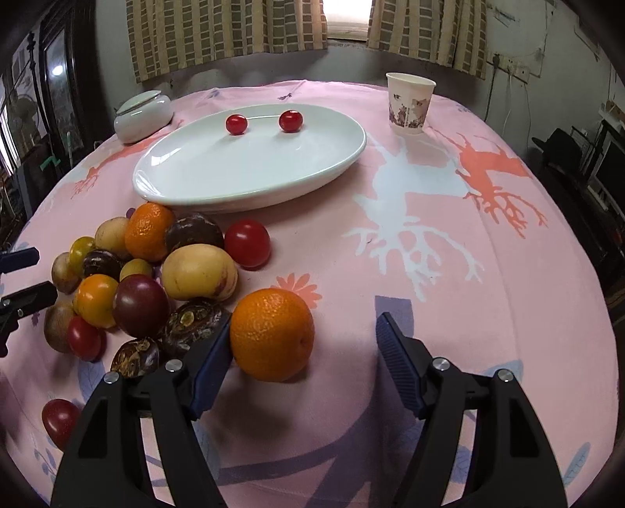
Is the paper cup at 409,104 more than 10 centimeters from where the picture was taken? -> yes
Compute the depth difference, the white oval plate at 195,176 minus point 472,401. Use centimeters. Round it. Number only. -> 17
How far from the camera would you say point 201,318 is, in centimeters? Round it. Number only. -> 12
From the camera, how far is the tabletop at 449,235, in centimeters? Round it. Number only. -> 17
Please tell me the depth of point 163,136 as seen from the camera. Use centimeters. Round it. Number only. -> 34
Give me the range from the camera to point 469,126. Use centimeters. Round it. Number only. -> 32
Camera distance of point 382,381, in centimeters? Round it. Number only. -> 11
